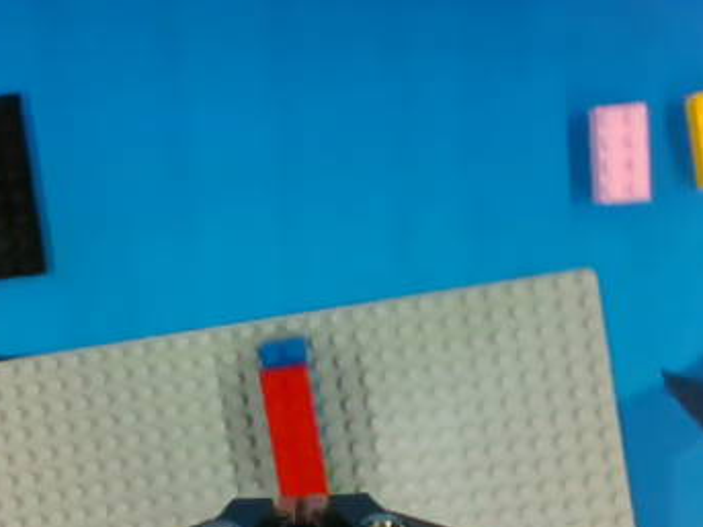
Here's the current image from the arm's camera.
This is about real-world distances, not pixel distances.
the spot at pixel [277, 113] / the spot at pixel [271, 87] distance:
0.9cm
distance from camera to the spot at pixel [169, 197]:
32.6cm
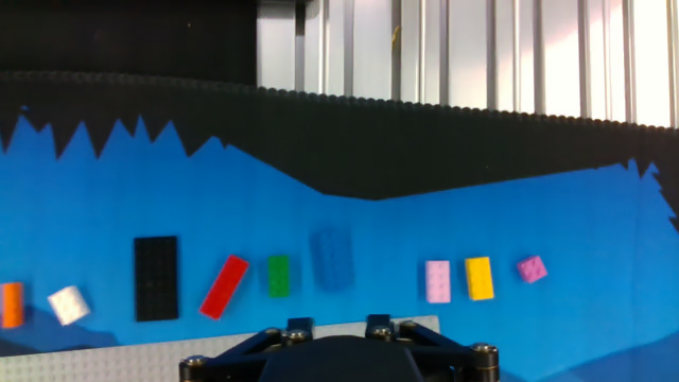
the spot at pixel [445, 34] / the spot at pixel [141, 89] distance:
25.4cm
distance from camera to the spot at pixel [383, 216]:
39.2cm
